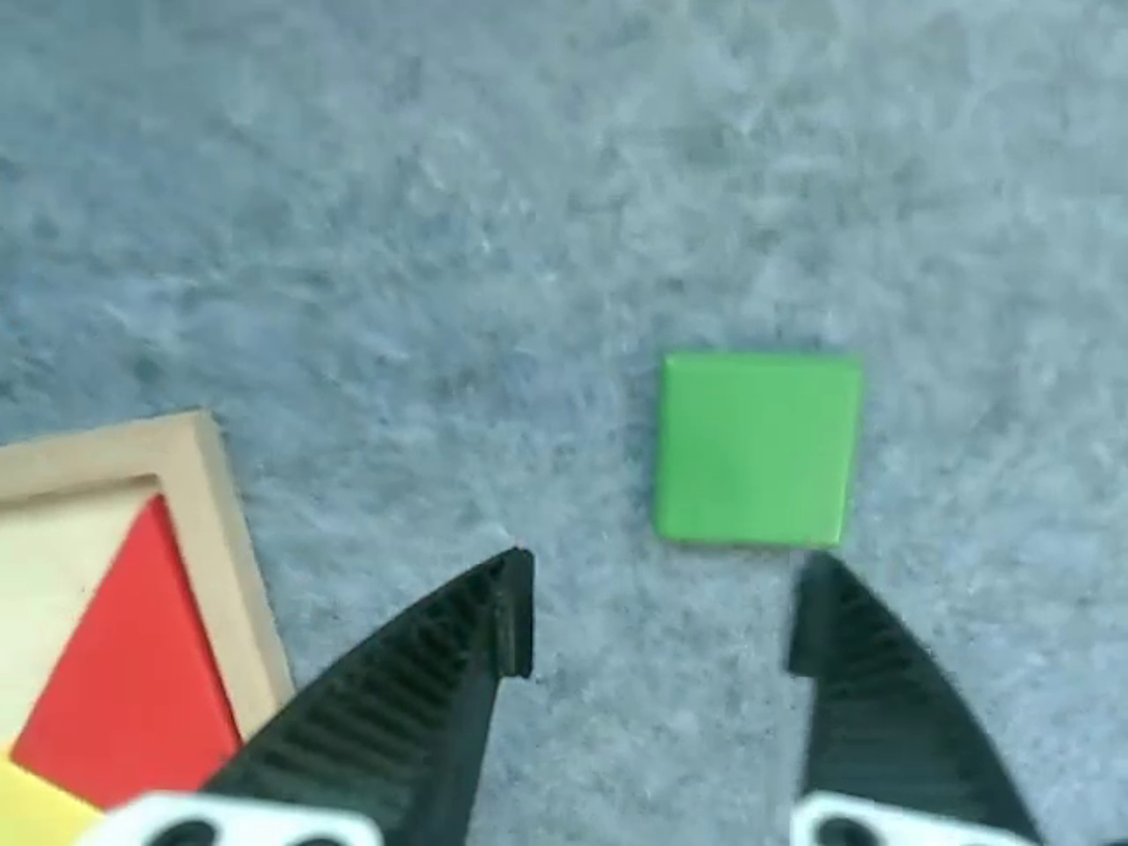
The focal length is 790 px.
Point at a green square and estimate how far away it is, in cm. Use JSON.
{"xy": [758, 436], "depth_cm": 14.7}
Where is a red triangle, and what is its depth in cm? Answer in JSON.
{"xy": [131, 718], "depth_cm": 16.7}
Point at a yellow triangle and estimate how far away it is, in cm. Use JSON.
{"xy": [41, 815], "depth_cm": 17.4}
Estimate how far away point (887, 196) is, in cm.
14.6
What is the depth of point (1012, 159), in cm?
14.4
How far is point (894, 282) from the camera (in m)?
0.15
